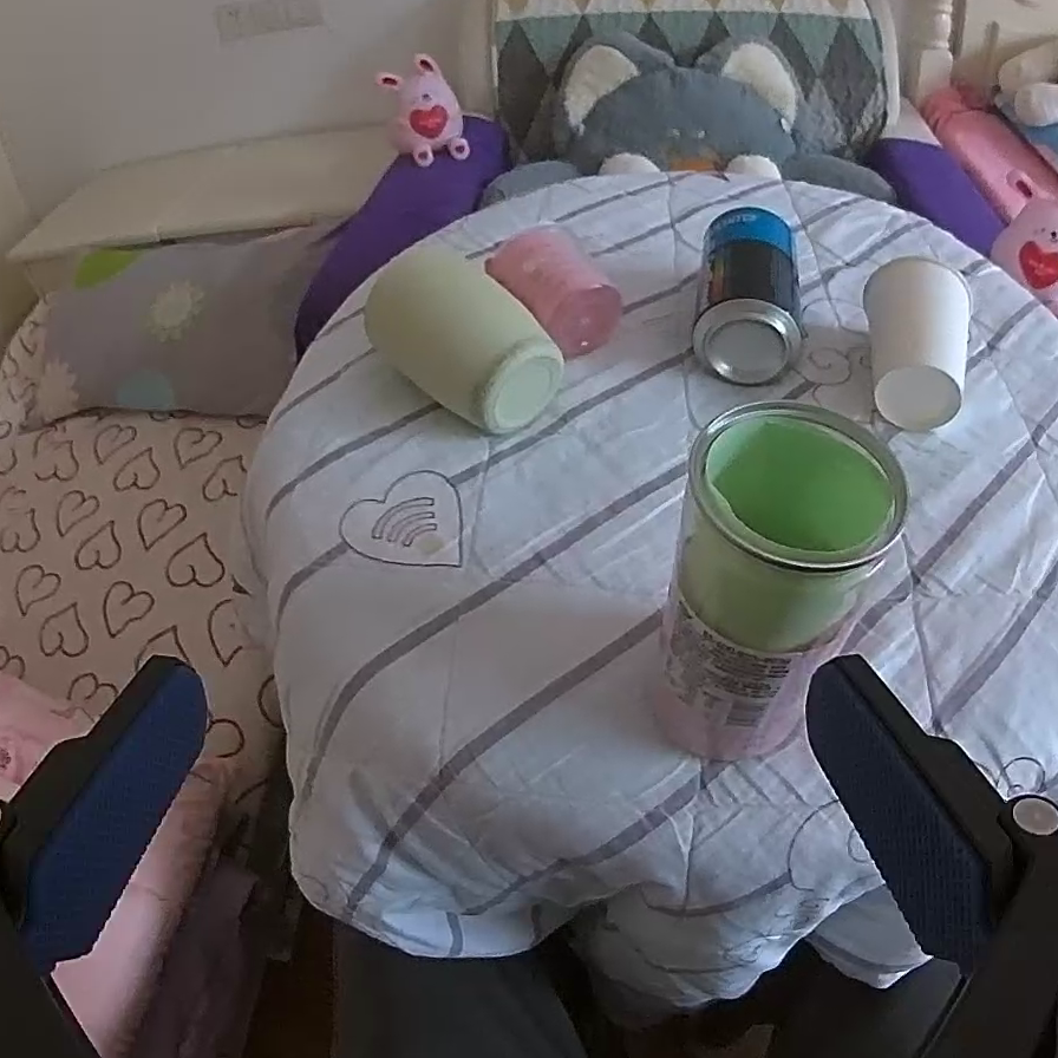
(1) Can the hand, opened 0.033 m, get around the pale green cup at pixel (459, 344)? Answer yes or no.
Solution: no
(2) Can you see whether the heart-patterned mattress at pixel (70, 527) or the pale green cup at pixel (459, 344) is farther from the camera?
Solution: the heart-patterned mattress
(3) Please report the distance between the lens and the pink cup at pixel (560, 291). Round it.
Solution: approximately 42 cm
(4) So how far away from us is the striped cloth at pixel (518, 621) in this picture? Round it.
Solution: approximately 32 cm
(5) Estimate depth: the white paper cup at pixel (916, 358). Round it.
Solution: approximately 34 cm
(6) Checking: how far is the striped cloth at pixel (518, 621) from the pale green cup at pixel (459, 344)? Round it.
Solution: approximately 15 cm
